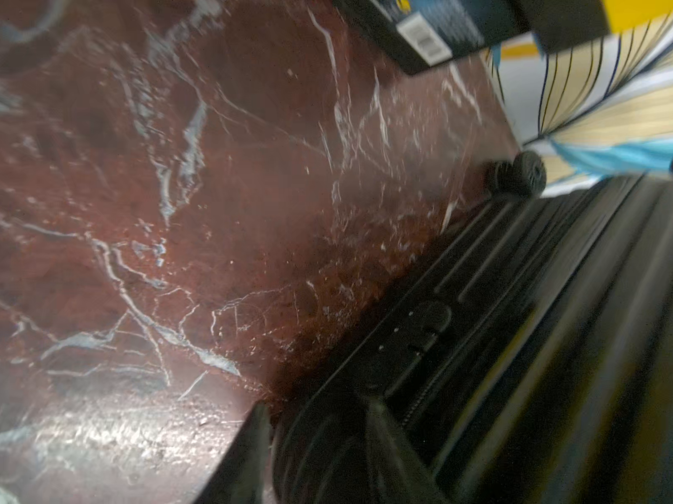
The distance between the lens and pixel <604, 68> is 13 in.
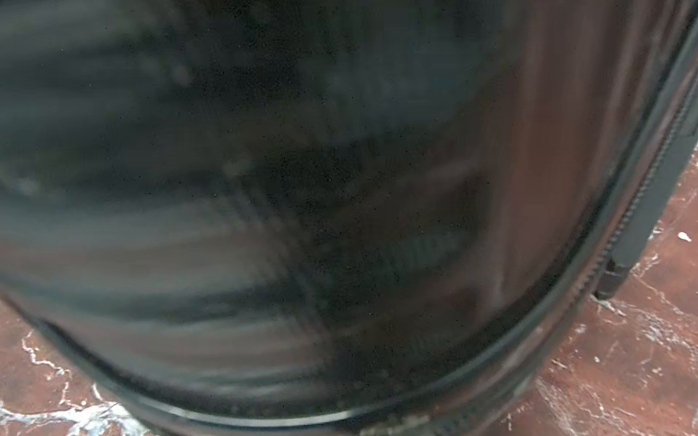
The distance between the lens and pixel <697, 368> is 7 in.
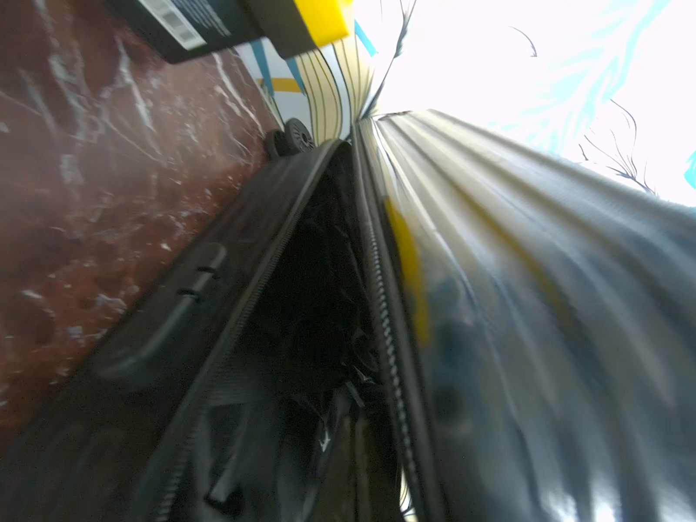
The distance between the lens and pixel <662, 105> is 16 in.
